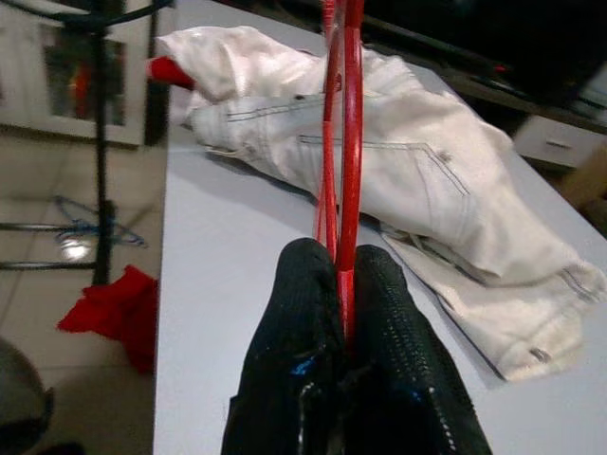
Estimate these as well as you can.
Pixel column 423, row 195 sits 363 mm from the camera.
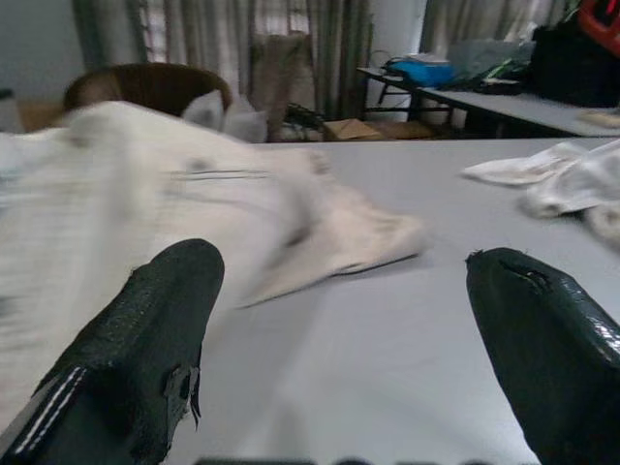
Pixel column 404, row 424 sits 209 mm from the camera.
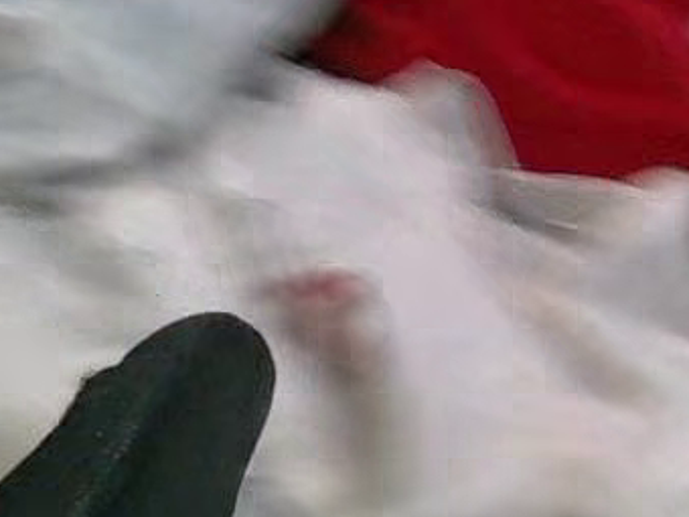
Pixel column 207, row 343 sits 89 mm from the camera.
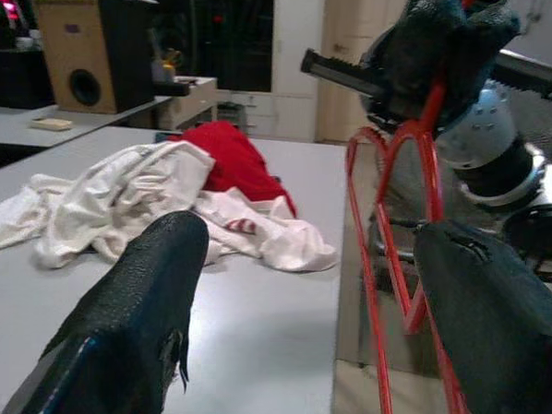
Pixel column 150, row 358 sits 65 mm from the camera.
